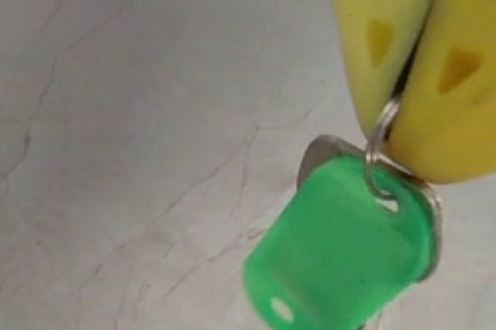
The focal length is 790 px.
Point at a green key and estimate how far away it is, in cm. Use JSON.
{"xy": [343, 269], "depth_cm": 10.9}
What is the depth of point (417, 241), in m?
0.104
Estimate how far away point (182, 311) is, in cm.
26.4
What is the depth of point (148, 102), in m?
0.310
